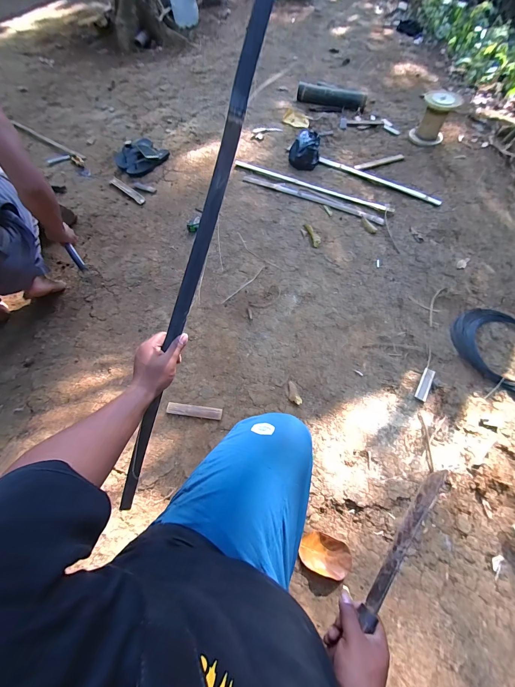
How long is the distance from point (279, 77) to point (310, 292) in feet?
6.635

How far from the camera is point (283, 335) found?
3.376ft

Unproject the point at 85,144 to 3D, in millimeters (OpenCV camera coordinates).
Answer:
(-1033, -1196, 1665)

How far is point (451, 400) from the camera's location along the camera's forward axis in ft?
3.028

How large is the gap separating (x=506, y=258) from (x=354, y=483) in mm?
1224

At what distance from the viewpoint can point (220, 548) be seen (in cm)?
40.3

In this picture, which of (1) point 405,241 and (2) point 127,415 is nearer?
(2) point 127,415

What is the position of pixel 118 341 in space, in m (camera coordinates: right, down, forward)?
(-0.508, -0.006, 1.013)

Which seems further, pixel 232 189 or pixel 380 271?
pixel 232 189

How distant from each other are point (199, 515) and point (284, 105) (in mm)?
2439

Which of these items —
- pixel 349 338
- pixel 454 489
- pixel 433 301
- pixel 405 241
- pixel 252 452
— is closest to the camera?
pixel 252 452

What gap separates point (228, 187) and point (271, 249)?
48.8 cm

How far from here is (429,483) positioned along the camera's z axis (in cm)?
50.9

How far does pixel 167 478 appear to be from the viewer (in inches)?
31.13

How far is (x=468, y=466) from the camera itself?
83.3cm

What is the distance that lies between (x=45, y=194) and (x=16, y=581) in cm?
100.0

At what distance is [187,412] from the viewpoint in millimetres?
864

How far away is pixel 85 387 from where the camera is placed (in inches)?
36.14

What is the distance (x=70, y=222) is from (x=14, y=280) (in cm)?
52.4

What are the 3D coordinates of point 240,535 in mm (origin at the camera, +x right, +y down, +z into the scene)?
(-25, 288, 415)

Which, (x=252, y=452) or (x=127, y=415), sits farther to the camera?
(x=252, y=452)

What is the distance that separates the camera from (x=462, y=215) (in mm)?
1363

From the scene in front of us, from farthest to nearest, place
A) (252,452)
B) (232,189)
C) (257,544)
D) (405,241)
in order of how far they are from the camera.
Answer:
1. (232,189)
2. (405,241)
3. (252,452)
4. (257,544)
